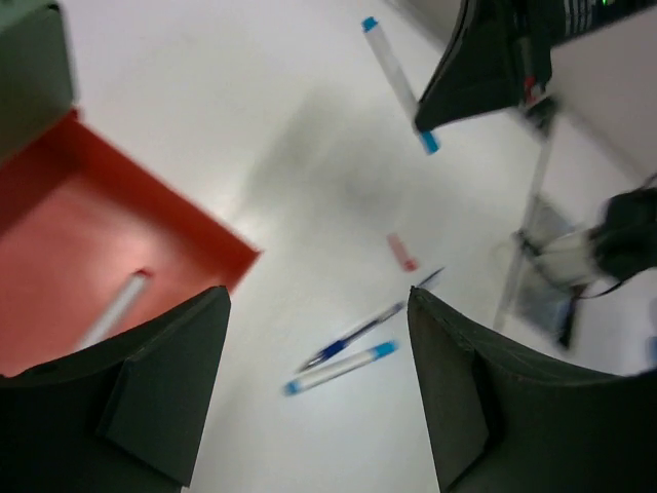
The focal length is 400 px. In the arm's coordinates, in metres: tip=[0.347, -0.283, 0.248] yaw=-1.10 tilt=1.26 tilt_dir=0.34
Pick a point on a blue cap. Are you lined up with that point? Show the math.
Blue cap: at (371, 23)
Where the gripper would land if it went straight down: (226, 356)
Error right in the image ≈ 0.062 m
Error up in the image ≈ 0.225 m
Image right, in the arm's axes = (cos(yaw), sin(yaw)) = (cos(-1.10), sin(-1.10)) = (0.454, -0.891)
Image up, in the arm's axes = (-sin(yaw), cos(yaw)) = (0.891, 0.454)
Move = error right × image right + error up × image up = 0.062 × (0.454, -0.891) + 0.225 × (0.891, 0.454) = (0.229, 0.047) m
New position = tip + move = (0.347, -0.283) + (0.229, 0.047) = (0.576, -0.236) m
Distance to move = √(0.229² + 0.047²) = 0.234 m
Lined up (within 0.02 m)? 0.234 ≥ 0.02, so no
